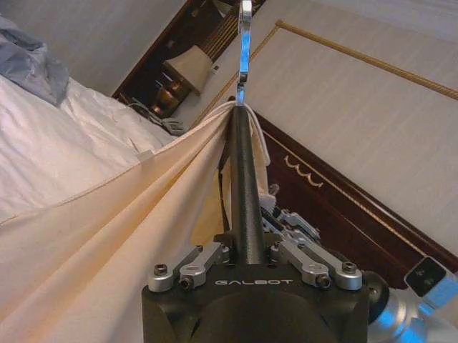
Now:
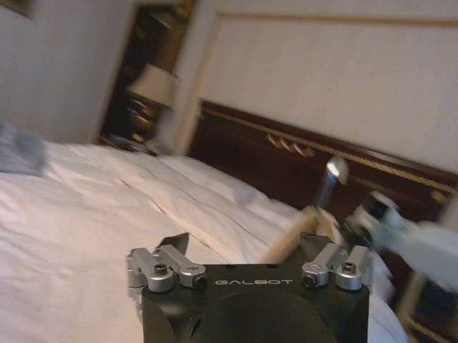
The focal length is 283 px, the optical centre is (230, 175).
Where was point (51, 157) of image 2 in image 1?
[72, 94]
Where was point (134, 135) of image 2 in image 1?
[154, 106]
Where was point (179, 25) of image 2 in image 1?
[237, 19]
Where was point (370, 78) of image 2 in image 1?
[404, 136]
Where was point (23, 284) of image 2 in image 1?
[8, 208]
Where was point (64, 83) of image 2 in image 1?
[105, 32]
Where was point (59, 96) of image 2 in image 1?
[96, 42]
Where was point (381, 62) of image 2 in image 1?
[421, 125]
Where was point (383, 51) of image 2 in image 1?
[426, 116]
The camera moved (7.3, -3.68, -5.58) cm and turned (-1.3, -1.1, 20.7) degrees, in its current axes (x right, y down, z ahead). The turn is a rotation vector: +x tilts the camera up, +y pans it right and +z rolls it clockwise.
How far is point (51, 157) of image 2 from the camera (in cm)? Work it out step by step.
In image 1: (72, 94)
Lens distortion: small
Without the rotation = (72, 94) rotated by (1.3, 1.1, -20.7) degrees = (59, 148)
Parallax in y = 148 - 157 = -9 px, too small to triangulate
Depth by eye ≈ 132.3 cm
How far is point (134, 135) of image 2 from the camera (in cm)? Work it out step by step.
In image 1: (154, 106)
Lens distortion: small
Without the rotation = (154, 106) rotated by (1.3, 1.1, -20.7) degrees = (139, 130)
Parallax in x = 139 - 134 = 5 px, too small to triangulate
Depth by eye ≈ 272.7 cm
